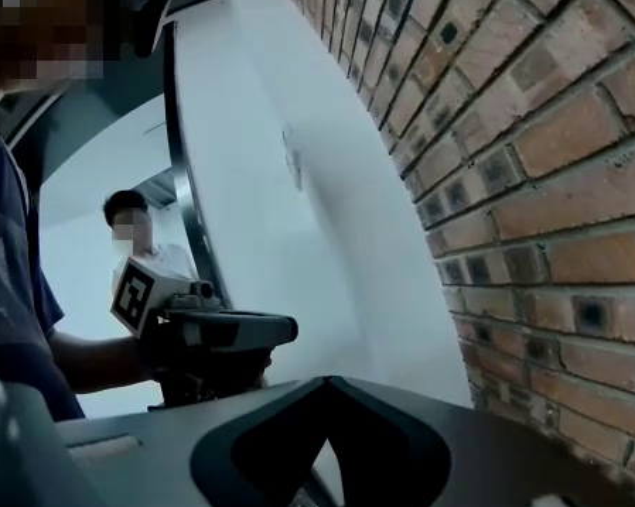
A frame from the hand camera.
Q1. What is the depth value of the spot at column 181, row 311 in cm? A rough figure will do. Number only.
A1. 18

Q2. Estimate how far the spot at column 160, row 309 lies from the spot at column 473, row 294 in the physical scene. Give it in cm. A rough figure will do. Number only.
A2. 44

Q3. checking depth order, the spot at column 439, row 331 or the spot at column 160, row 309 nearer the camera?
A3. spot at column 160, row 309

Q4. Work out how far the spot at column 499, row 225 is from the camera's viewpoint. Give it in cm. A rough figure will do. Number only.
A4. 23

